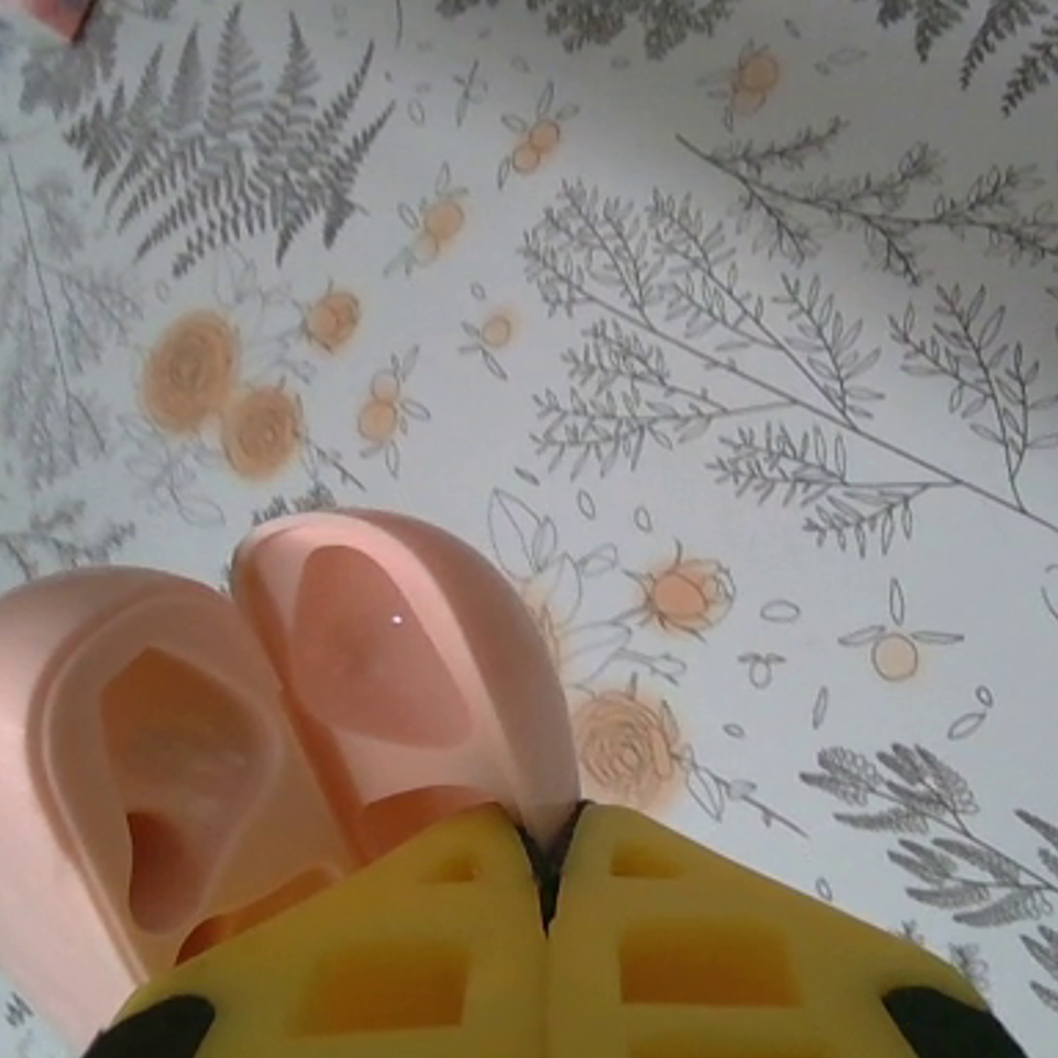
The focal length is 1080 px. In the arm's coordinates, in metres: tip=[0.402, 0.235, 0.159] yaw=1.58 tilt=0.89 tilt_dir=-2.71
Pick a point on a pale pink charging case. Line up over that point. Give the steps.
Pale pink charging case: at (152, 756)
Spot straight below the gripper: (862, 855)
Error right in the picture: about -0.027 m
Error up in the picture: about 0.009 m
Picture right, in the arm's axes = (cos(yaw), sin(yaw)) = (cos(1.58), sin(1.58)) = (-0.009, 1.000)
Picture up, in the arm's axes = (-sin(yaw), cos(yaw)) = (-1.000, -0.009)
Move = error right * picture right + error up * picture up = -0.027 * (-0.009, 1.000) + 0.009 * (-1.000, -0.009) = (-0.009, -0.027) m
Target = tip + move = (0.402, 0.235) + (-0.009, -0.027) = (0.393, 0.208) m
Distance to move = sqrt((-0.009)^2 + (-0.027)^2) = 0.028 m
Lined up before the move (within 0.02 m)? 0.028 >= 0.02, so no
